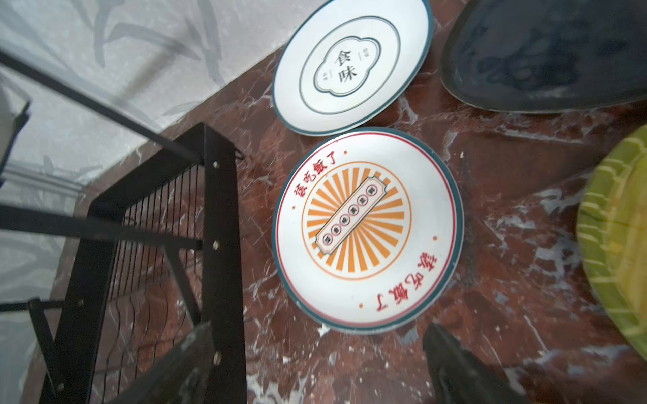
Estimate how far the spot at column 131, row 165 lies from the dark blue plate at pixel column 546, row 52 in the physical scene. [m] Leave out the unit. 0.70
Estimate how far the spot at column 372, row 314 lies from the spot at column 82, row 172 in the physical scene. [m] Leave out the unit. 0.85
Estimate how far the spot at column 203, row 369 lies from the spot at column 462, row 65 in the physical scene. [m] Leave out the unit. 0.28
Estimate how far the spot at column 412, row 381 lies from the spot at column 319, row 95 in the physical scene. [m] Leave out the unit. 0.30
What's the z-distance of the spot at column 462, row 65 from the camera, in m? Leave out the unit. 0.21
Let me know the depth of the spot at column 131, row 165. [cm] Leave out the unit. 52
